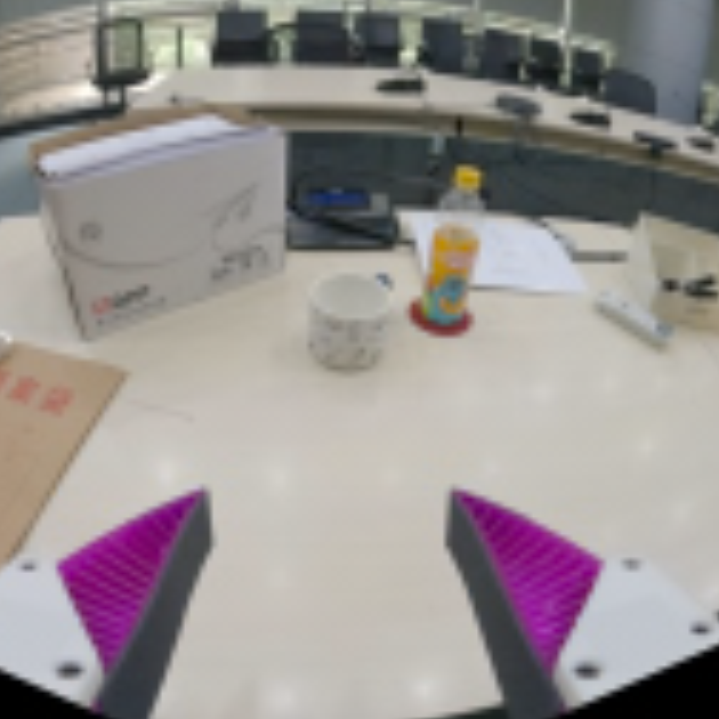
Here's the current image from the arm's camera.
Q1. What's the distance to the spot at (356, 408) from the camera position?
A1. 55.3 cm.

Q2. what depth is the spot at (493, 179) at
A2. 224.9 cm.

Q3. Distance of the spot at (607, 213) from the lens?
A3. 246.2 cm.

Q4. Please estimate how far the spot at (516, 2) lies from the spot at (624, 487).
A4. 627.1 cm.

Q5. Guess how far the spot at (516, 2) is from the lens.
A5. 465.2 cm.

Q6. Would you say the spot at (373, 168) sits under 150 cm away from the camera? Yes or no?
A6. No.

